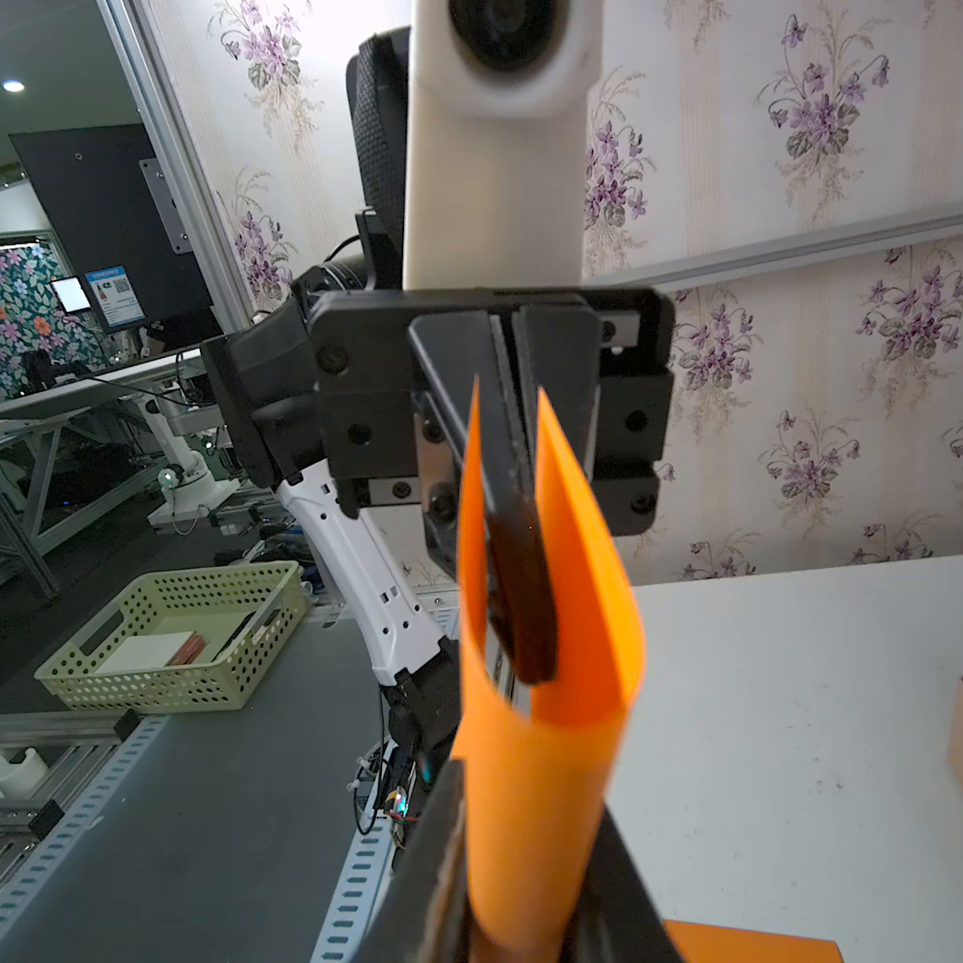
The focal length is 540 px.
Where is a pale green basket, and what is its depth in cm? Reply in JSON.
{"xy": [186, 599], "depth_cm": 89.1}
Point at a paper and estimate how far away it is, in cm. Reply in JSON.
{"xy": [538, 840], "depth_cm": 5.9}
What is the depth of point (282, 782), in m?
0.597
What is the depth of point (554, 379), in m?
0.117
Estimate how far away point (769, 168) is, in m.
0.593
